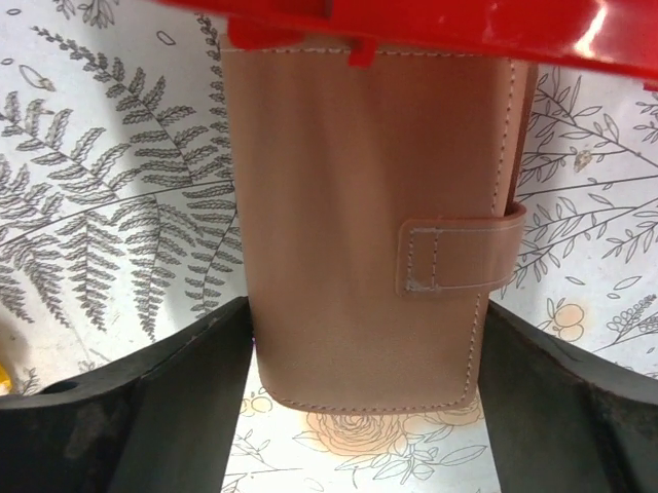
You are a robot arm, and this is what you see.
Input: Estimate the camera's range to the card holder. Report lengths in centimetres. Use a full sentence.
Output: In this image, the depth of the card holder is roughly 10.2 centimeters.
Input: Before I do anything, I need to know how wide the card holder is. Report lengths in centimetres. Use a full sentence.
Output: To grasp the card holder, the gripper must open about 7.2 centimeters.
